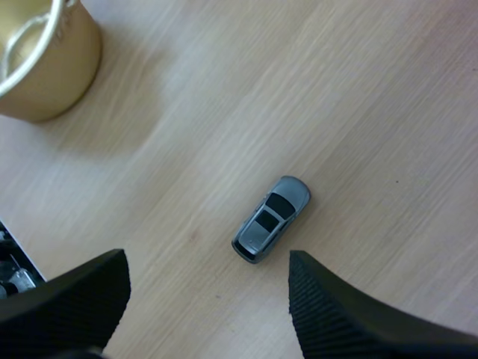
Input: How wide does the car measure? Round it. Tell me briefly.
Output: Around 1 inch across.
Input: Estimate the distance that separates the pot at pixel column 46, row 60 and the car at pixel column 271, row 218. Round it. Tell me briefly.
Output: Just about 8 inches.
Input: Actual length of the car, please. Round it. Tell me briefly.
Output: That's around 3 inches.
